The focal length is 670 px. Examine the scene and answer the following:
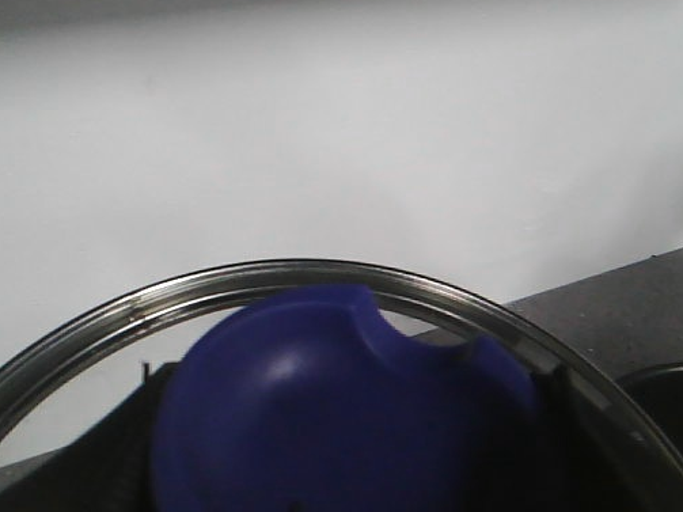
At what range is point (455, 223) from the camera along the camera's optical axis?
0.46 metres

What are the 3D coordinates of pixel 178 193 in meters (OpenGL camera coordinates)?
(-0.086, 0.033, -0.357)

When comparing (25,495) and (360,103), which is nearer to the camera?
(25,495)

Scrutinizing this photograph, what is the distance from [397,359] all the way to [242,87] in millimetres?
263

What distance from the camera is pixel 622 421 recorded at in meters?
0.18

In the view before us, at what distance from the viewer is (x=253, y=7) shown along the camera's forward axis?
0.32 m

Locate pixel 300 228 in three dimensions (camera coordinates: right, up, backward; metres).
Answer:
(-0.025, 0.016, -0.404)

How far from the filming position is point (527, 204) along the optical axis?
0.48 metres

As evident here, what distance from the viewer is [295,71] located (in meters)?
0.34

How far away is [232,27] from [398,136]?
12.1cm

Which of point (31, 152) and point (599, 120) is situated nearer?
point (31, 152)

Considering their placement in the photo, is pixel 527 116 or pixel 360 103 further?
pixel 527 116

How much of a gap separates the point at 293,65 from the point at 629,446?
0.29m

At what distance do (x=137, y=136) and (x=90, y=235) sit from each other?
60 mm

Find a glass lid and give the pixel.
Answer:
(266, 283)

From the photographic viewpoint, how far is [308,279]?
194 millimetres

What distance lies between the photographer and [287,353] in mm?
103

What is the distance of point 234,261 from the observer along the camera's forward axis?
398 mm
